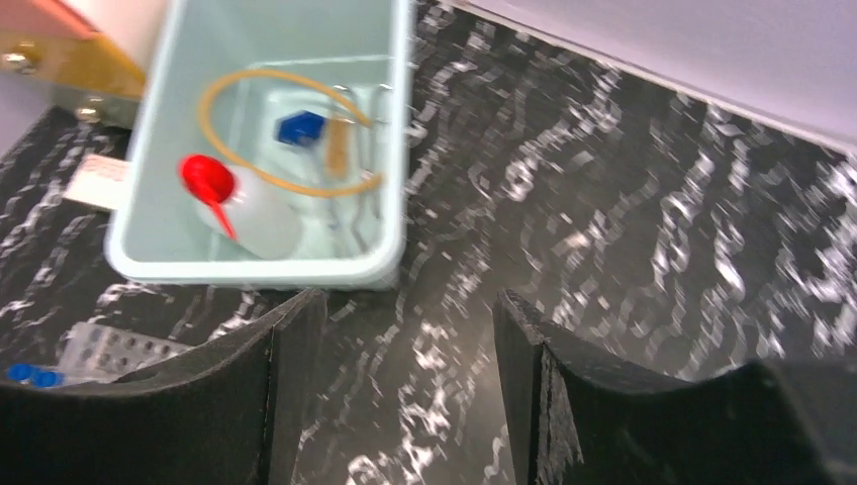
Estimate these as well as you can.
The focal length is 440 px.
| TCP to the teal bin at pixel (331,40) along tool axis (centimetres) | 37.7 |
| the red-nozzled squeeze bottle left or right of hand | left |
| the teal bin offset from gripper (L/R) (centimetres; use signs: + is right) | -8.9 |
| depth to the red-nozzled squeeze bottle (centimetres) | 36.1 |
